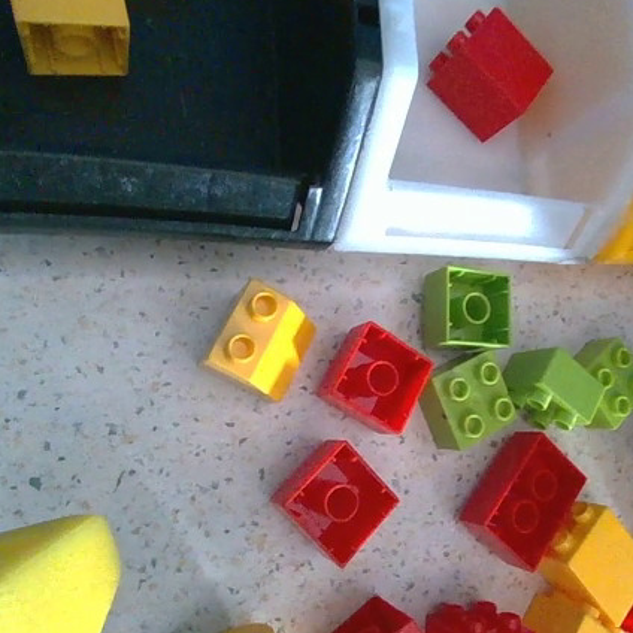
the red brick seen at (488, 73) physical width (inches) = 1.7
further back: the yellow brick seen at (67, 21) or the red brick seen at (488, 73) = red brick
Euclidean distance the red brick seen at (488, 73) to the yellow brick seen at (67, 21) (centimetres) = 15.6
